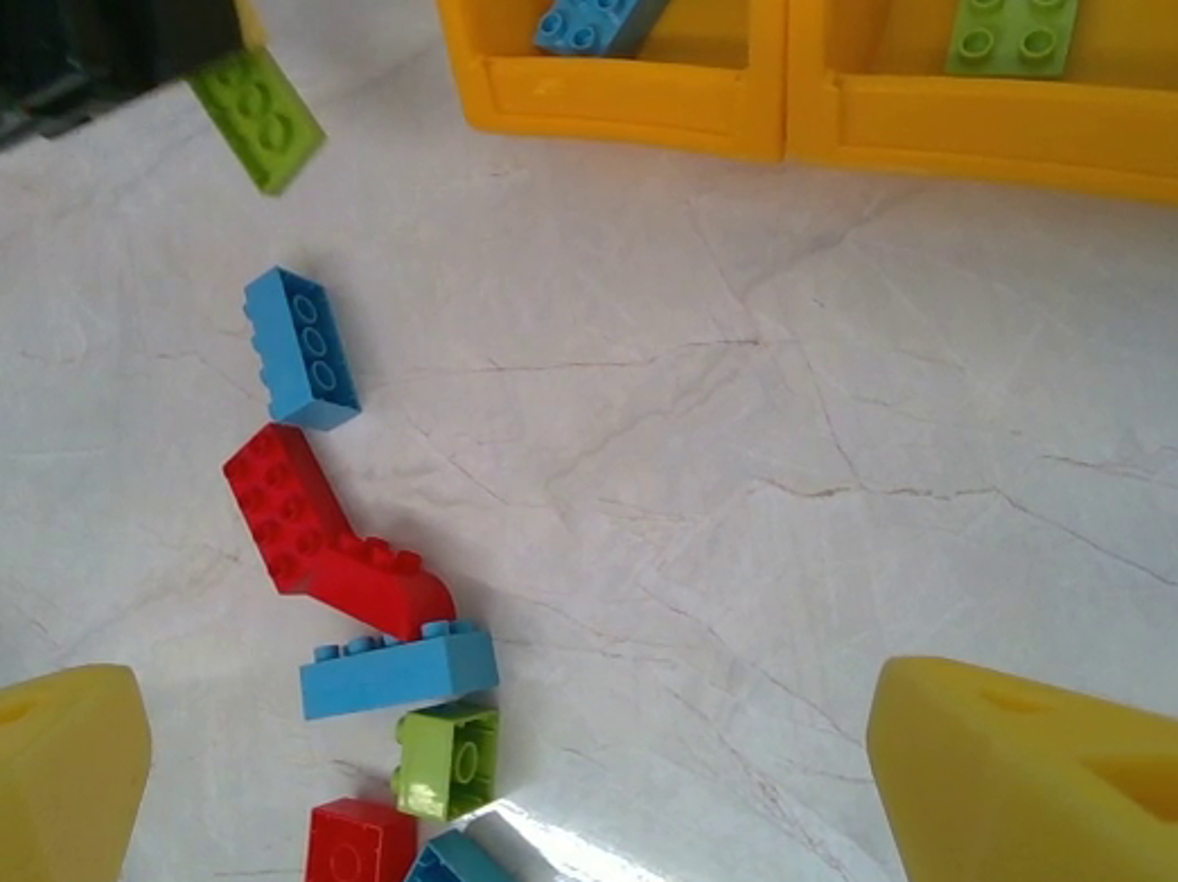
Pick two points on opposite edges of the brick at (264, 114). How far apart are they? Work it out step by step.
Actual size ≈ 3.4 cm
Endpoints: (225, 141), (298, 92)
Size in pixels = sqrt((298 - 225)^2 + (141 - 92)^2) = 88 px
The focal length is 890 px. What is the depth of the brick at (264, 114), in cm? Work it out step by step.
Depth = focal length * actual size / size in pixels = 890 * 3.4 / 88 = 34.4 cm
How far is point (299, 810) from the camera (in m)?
0.344
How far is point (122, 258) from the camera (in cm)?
46.3
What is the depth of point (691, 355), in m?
0.303
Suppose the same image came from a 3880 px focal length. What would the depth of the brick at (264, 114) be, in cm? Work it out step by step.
Depth = focal length * actual size / size in pixels = 3880 * 3.4 / 88 = 149.9 cm
